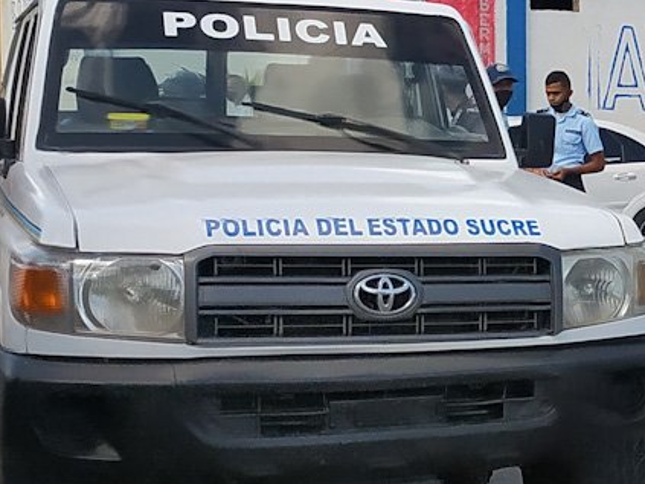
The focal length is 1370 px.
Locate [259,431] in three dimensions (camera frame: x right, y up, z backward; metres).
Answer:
(-0.16, -0.50, -3.58)

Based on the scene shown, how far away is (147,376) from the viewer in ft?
11.5

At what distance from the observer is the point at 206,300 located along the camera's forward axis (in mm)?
3560

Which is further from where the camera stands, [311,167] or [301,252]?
[311,167]

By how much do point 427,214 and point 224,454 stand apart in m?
0.86

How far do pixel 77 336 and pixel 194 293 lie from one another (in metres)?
0.33

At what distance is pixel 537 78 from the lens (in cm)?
1991

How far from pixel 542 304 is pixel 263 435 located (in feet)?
2.82

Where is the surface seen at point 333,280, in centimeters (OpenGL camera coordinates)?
(3, -10, -362)

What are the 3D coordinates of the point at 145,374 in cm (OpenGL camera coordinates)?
(-45, -34, -351)

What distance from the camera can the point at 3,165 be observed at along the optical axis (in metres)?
4.93

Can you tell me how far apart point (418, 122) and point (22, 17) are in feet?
6.27

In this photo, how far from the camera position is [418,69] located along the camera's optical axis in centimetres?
508

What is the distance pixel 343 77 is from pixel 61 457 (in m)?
2.01

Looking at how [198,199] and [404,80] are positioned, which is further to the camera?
[404,80]

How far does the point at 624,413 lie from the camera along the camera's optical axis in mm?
3874

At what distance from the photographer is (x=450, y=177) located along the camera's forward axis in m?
4.36

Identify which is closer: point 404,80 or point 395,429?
point 395,429

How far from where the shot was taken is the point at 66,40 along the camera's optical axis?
191 inches

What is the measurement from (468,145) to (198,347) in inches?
69.2

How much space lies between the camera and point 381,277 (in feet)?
12.0
